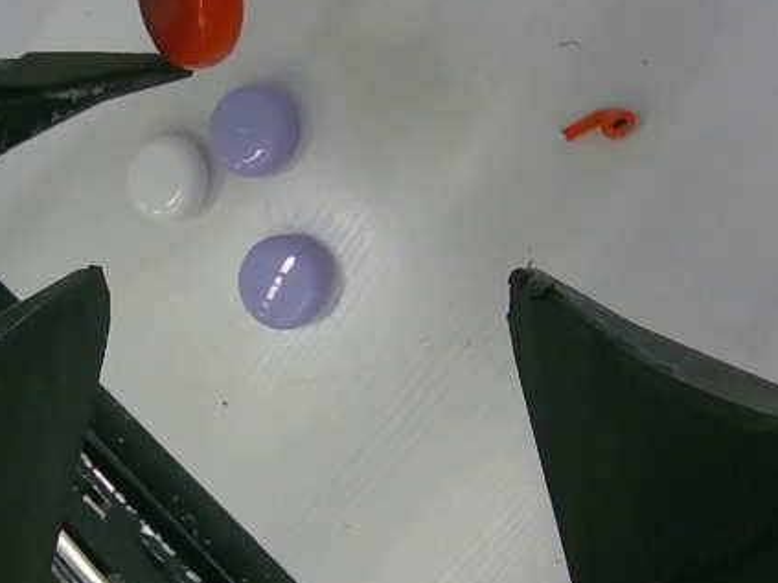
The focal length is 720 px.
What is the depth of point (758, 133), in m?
0.310
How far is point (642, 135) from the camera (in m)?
0.327
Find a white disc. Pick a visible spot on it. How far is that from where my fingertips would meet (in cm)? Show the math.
Where the fingertips would meet: pixel (307, 282), depth ≈ 14.9 cm
White disc: pixel (171, 173), depth ≈ 40.5 cm
Ahead = object depth − fingertip depth = 40.5 − 14.9 = 25.6 cm
Right of the fingertips ≈ -7.9 cm
Down from the fingertips ≈ -3.2 cm
Distance = √(ahead² + right² + down²) = √(25.6² + (-7.9)² + (-3.2)²) = 27.0 cm
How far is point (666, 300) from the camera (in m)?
0.321
